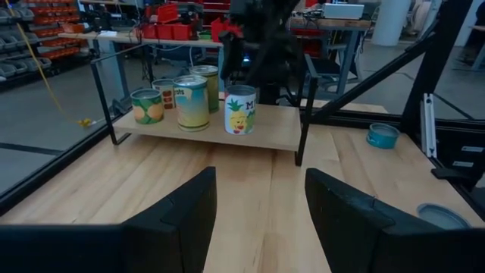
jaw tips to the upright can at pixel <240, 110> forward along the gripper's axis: 37 centimetres
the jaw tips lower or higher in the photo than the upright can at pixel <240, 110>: lower
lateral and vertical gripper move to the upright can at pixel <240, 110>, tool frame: 2 centimetres left, 5 centimetres down
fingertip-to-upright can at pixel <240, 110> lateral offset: 2 centimetres left
